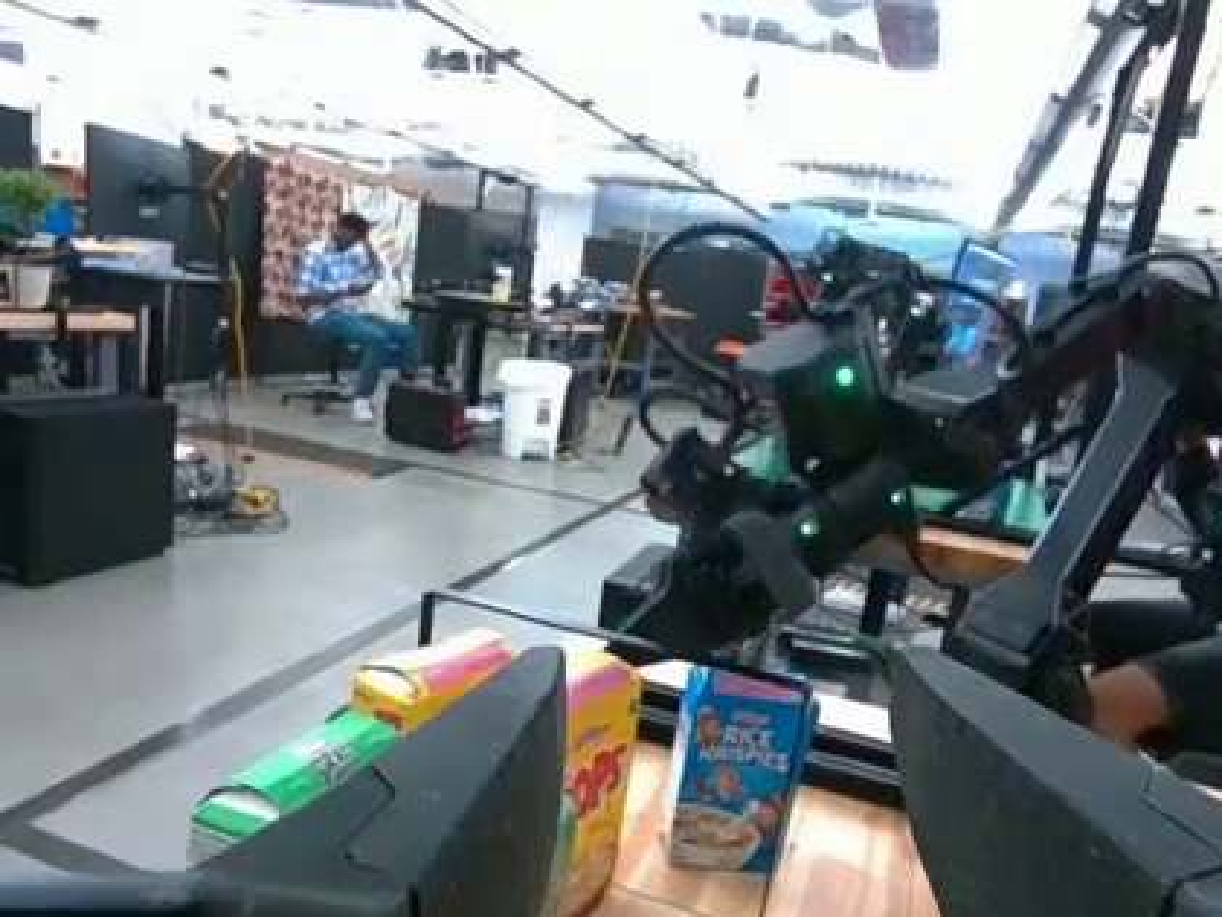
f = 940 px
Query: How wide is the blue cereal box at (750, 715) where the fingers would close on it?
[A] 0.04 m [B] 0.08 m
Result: B
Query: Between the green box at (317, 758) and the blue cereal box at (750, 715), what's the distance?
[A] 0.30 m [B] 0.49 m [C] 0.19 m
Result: A
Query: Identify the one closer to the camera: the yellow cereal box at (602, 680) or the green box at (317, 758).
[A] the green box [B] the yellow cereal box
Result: A
